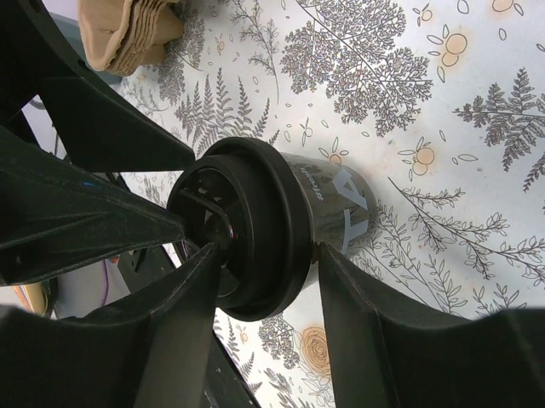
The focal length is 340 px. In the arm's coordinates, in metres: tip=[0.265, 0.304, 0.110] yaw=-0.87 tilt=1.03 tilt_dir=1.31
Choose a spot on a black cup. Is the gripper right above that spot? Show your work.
Black cup: at (261, 201)
Spot straight below the gripper: (269, 250)
Offset right in the image ≈ 0.008 m, after correcting for the viewing angle (in raw pixels, the point is left of the landing spot)
Offset up in the image ≈ 0.023 m
Image right, in the arm's axes = (cos(yaw), sin(yaw)) = (cos(-0.87), sin(-0.87)) = (0.645, -0.764)
Image up, in the arm's axes = (-sin(yaw), cos(yaw)) = (0.764, 0.645)
Move = offset right · image right + offset up · image up = 0.008 · (0.645, -0.764) + 0.023 · (0.764, 0.645) = (0.023, 0.009) m
Goal = tip + move = (0.265, 0.304) + (0.023, 0.009) = (0.288, 0.313) m
Length of the move = √(0.023² + 0.009²) = 0.025 m
Lined up (within 0.02 m)? 0.025 ≥ 0.02, so no
